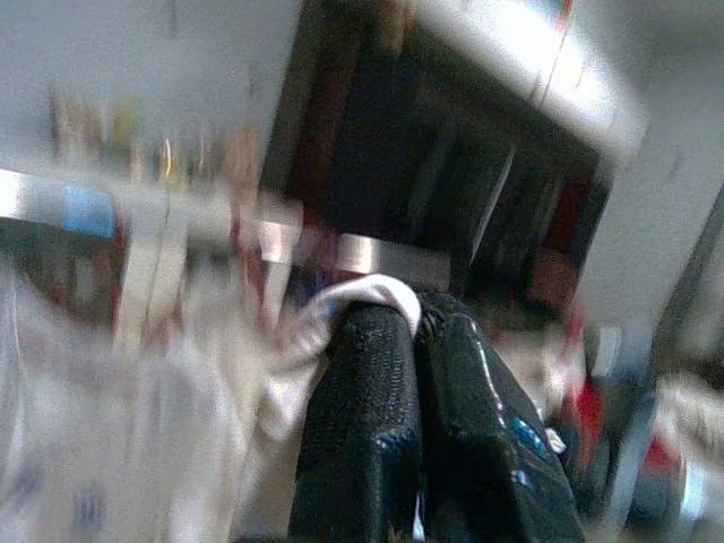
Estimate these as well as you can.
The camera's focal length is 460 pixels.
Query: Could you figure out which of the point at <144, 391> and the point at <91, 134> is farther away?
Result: point at <91, 134>
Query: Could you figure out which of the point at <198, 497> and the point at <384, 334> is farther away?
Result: point at <198, 497>
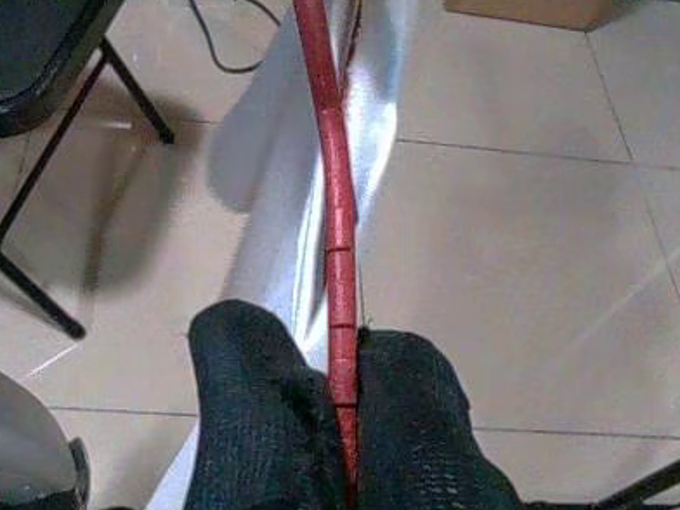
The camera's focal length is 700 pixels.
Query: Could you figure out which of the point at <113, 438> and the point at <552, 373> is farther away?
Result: point at <552, 373>
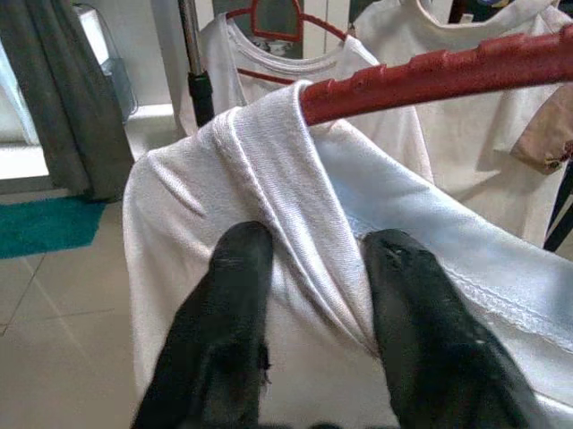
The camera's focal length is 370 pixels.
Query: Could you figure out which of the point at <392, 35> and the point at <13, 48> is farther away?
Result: point at <13, 48>
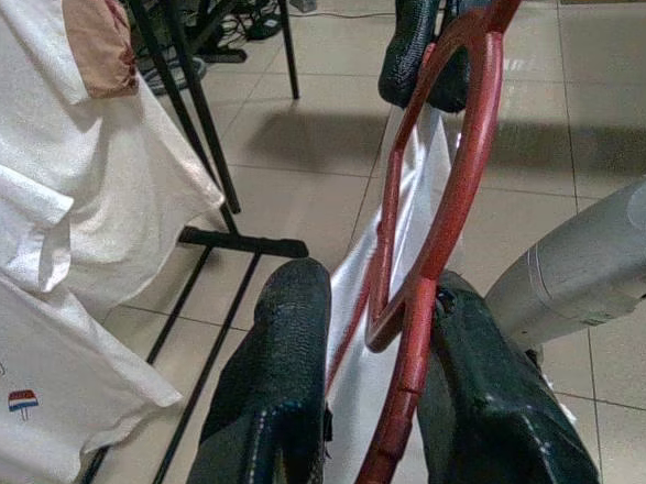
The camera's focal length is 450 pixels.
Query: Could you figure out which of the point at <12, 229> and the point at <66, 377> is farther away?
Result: point at <66, 377>
